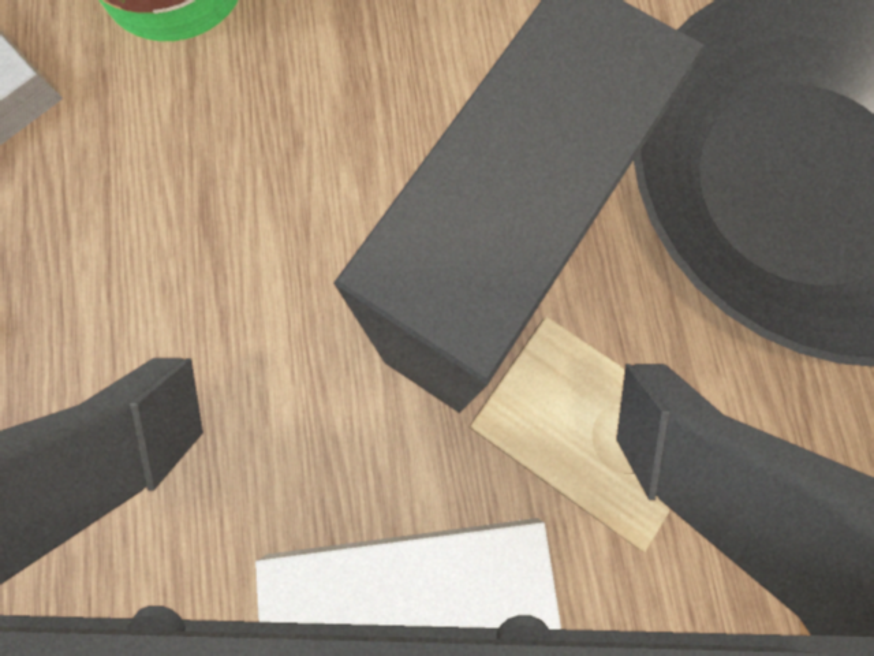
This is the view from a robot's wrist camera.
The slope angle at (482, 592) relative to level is 0 degrees.
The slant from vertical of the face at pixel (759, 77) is 61 degrees.
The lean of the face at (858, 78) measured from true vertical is 61 degrees.
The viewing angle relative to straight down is 12 degrees.
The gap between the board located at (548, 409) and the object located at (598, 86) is 5 millimetres.
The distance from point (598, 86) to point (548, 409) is 107 millimetres.
